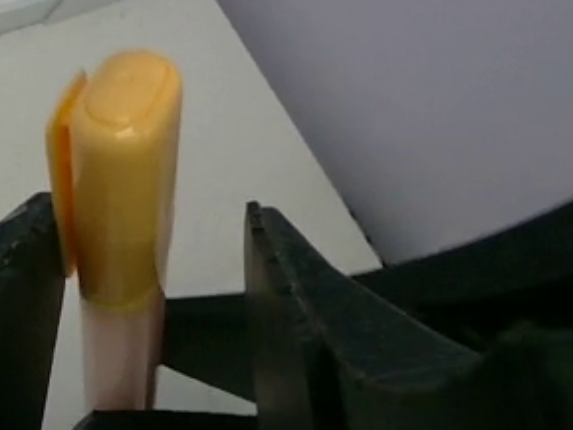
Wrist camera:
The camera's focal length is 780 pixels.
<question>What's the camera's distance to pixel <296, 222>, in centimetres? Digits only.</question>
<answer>70.8</answer>
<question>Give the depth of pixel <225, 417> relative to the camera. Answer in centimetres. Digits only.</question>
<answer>16.1</answer>
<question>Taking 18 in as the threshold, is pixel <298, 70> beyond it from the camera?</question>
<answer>Yes.</answer>
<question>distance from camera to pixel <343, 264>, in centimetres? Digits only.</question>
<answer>73.3</answer>
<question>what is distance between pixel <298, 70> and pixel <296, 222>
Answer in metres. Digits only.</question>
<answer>0.170</answer>
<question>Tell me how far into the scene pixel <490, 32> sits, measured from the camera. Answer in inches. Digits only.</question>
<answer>26.5</answer>
